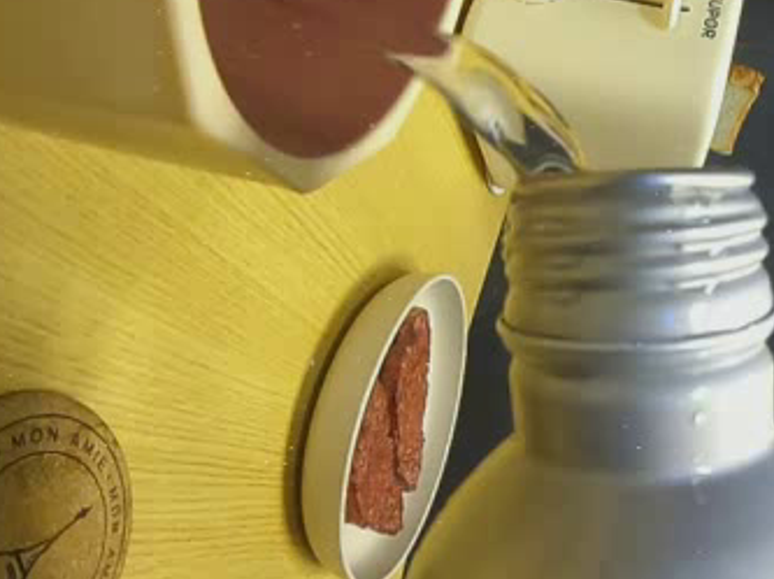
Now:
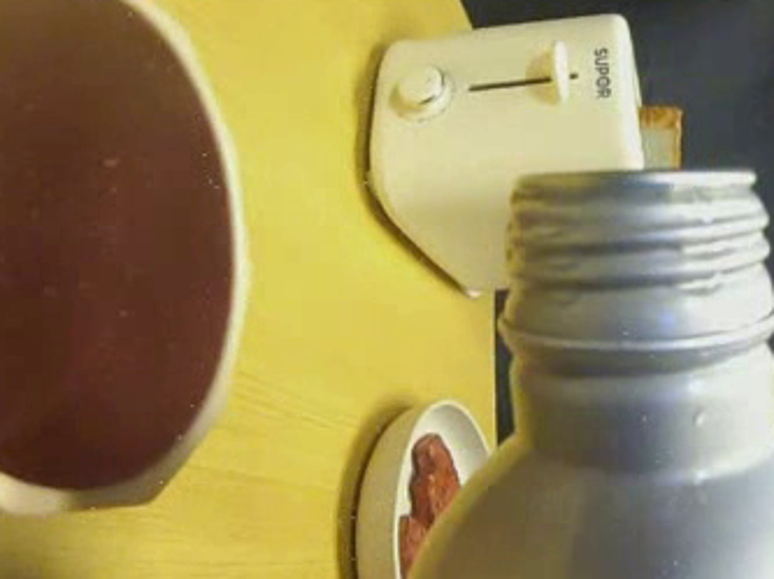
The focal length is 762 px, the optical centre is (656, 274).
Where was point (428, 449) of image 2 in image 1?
[414, 322]
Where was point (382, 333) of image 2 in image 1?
[409, 196]
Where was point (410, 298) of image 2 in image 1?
[443, 174]
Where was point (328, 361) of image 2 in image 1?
[357, 200]
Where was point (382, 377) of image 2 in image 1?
[394, 237]
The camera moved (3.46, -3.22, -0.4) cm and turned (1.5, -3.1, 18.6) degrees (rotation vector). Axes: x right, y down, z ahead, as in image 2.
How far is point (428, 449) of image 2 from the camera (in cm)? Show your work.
In image 1: (414, 322)
Lens distortion: too large to triangulate
Estimated depth ≈ 36.0 cm
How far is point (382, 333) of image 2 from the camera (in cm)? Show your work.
In image 1: (409, 196)
Lens distortion: too large to triangulate
Estimated depth ≈ 41.3 cm
